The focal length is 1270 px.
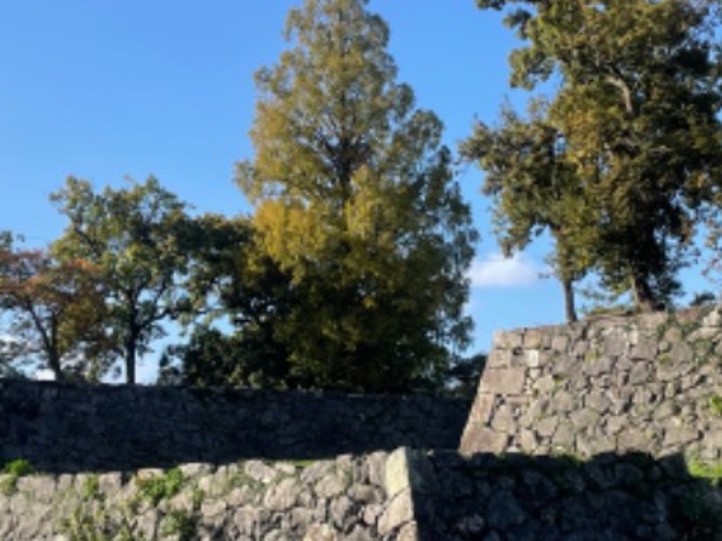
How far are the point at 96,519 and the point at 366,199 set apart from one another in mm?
19223

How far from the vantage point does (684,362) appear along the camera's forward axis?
826 inches

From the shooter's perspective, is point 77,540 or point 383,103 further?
point 383,103

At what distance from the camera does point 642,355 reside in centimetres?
2169

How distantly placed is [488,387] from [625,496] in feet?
27.6

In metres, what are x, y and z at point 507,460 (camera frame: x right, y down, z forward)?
(1.67, 2.18, 14.62)

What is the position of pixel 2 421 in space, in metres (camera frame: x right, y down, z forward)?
(-7.58, 3.20, 26.41)

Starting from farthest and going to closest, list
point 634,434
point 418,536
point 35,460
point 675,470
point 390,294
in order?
1. point 390,294
2. point 35,460
3. point 634,434
4. point 675,470
5. point 418,536

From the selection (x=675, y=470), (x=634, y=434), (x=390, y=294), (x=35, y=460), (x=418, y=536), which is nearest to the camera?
(x=418, y=536)

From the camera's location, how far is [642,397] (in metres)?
21.4

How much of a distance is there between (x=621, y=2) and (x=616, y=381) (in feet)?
29.4

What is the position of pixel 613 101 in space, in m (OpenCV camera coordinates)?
(5.30, -3.55, 27.14)

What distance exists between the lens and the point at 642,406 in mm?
21320

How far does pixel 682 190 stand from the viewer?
26.3 m

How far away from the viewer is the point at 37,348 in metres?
39.2

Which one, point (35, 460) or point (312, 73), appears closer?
point (35, 460)

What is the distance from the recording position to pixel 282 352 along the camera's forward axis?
36.3 m

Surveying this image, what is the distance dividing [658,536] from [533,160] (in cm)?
1392

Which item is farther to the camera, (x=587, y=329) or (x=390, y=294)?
(x=390, y=294)

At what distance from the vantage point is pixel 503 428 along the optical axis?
23.3m

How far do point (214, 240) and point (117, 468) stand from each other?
441 inches

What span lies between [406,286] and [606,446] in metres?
14.4

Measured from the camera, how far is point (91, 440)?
90.3 feet
